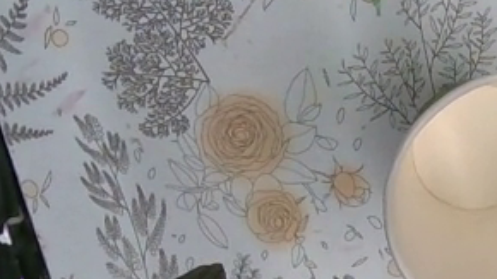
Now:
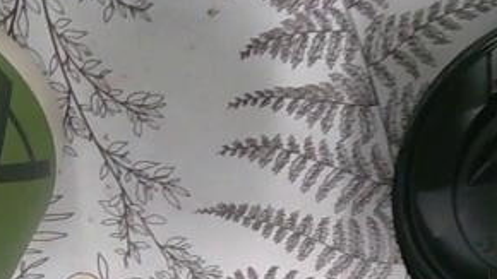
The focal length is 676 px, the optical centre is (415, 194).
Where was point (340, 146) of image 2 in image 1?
out of view
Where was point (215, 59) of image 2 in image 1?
out of view
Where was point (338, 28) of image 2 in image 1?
out of view
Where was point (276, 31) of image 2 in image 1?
out of view
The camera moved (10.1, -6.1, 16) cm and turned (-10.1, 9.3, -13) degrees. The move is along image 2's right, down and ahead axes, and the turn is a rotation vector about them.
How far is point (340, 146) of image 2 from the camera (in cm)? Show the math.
Same point in image 1: out of view, so can't triangulate
Depth ~ 17.2 cm
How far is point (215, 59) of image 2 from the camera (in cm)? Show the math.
Same point in image 1: out of view, so can't triangulate
Depth ~ 15.8 cm
